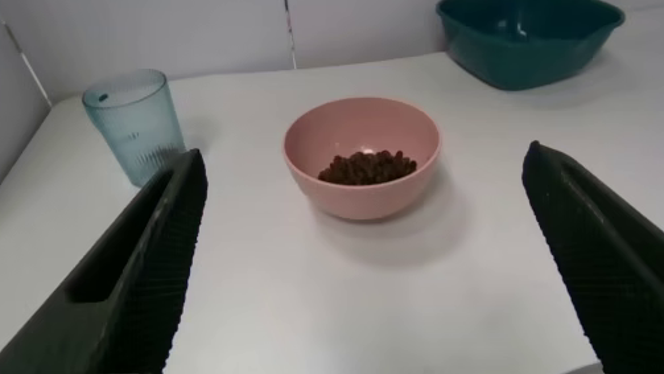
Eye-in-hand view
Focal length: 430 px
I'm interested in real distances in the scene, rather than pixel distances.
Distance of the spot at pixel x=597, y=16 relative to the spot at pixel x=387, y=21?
~29.1 cm
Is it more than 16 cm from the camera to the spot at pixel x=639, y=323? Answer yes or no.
no
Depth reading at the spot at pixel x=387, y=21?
~66.8 cm
